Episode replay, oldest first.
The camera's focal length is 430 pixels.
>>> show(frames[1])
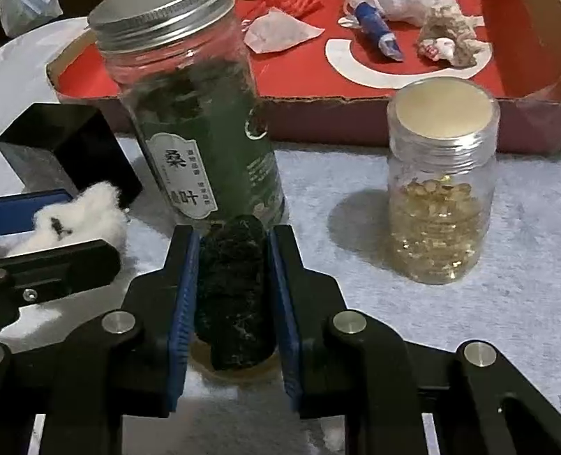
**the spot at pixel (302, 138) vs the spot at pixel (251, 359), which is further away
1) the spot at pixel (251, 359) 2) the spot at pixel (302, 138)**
2) the spot at pixel (302, 138)

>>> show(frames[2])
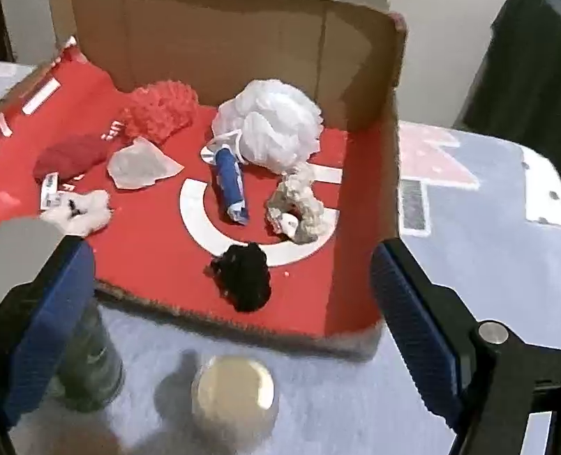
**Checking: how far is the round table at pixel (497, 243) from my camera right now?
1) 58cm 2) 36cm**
2) 36cm

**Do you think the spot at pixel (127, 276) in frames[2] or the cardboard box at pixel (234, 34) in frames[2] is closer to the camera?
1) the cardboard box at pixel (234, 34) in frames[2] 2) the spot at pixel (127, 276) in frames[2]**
2) the spot at pixel (127, 276) in frames[2]

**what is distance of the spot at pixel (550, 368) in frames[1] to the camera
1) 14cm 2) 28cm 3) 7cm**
1) 14cm

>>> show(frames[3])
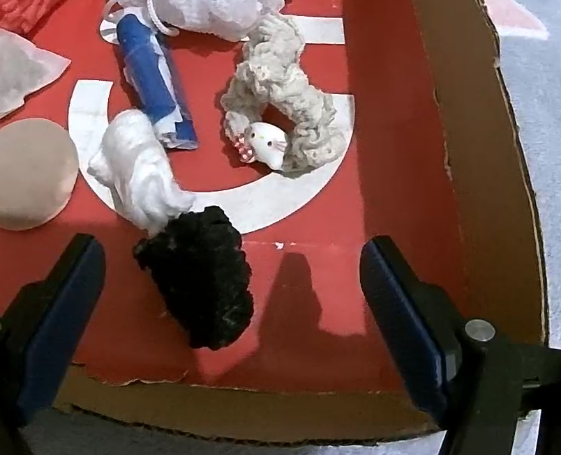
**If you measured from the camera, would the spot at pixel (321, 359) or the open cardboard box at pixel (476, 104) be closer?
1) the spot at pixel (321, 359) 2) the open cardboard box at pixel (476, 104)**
2) the open cardboard box at pixel (476, 104)

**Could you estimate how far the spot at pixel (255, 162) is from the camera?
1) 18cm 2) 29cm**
1) 18cm

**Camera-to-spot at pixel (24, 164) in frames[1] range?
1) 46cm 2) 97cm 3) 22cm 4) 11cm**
3) 22cm

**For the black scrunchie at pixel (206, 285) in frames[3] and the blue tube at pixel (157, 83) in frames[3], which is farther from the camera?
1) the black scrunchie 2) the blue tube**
2) the blue tube

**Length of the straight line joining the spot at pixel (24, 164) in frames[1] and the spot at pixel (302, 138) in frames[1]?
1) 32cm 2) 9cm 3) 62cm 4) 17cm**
4) 17cm

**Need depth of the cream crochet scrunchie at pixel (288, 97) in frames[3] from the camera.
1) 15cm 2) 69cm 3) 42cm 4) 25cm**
1) 15cm

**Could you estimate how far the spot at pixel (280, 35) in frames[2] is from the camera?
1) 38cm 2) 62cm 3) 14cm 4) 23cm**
1) 38cm

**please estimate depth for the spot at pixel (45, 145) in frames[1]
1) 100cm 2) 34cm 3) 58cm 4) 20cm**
4) 20cm

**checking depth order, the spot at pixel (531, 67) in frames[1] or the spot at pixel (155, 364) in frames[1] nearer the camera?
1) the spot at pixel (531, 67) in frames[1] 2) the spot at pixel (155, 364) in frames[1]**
2) the spot at pixel (155, 364) in frames[1]

